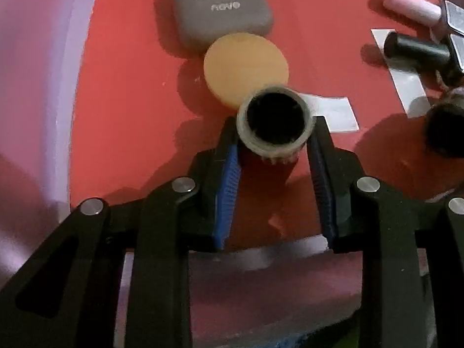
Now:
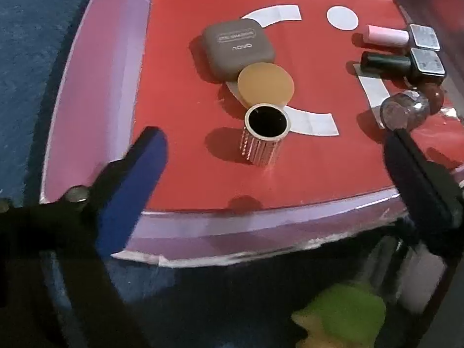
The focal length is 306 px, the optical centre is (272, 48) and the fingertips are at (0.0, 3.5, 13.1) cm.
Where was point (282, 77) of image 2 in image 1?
[269, 55]
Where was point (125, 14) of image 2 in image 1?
out of view
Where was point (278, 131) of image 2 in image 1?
[293, 135]
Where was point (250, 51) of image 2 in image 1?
[237, 12]
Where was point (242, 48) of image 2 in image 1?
[226, 8]
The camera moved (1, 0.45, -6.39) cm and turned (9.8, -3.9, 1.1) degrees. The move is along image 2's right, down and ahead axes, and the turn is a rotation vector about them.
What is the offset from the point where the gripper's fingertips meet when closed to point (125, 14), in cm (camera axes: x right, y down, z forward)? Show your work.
In image 1: out of view, so can't triangulate
Depth by eye ≈ 22.4 cm
Right of the camera ≈ -11.8 cm
Down from the camera ≈ -2.7 cm
From the fingertips = (right, down, depth) - fingertips = (-11.8, -2.7, 22.4) - (0.0, 3.5, 13.1) = (-11.8, -6.2, 9.3) cm
Between the fingers? no
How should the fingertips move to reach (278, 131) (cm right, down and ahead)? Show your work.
In image 1: (293, 135)
Lens distortion: small
Corrected for the turn = (293, 135) rotated by (-9.8, 3.9, -1.1) degrees = (319, 195)
Disparity in y = 195 - 131 = 64 px
Pixels from centre = 195 - 48 = 147 px
Depth = (focal length × move down - pixels from centre × move ahead) / disparity = (306 × 0.45 - 147 × (-6.39)) / 64 = (137.7 - (-939.33)) / 64 = 1077.03 / 64 = 16.8 cm
Right of the camera = (x - centre x) × depth / focal length = (278 - 272) × 16.8 / 306 = 0.3 cm
Down from the camera = (y - centre y) × depth / focal length = (131 - 48) × 16.8 / 306 = 4.6 cm
From the fingertips = (right, down, depth) - fingertips = (0.3, 4.6, 16.8) - (0.0, 3.5, 13.1) = (0.3, 1.1, 3.7) cm
Between the fingers? no
